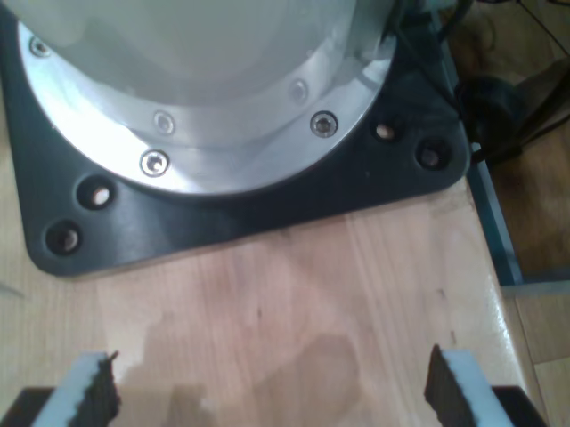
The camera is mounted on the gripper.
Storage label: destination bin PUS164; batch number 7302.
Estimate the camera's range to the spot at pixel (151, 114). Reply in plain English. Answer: The image puts the spot at pixel (151, 114) at a depth of 11.6cm.
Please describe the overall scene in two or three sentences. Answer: A round, silver metal flange is fastened with bolts to a black plate with rounded corners, which rests on a light wooden surface. Two gripper fingers are visible at the lower left and lower right edges of the image. Dark cables and part of a metal frame appear at the upper right, beyond the edge of the wooden surface.
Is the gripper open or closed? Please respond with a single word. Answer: Open
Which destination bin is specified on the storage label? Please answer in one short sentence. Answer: The specified destination bin is PUS164.
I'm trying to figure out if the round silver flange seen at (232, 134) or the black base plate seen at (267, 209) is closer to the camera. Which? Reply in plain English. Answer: Out of the round silver flange seen at (232, 134) and the black base plate seen at (267, 209), closest to the camera is the round silver flange.
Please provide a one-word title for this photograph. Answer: Pedestal
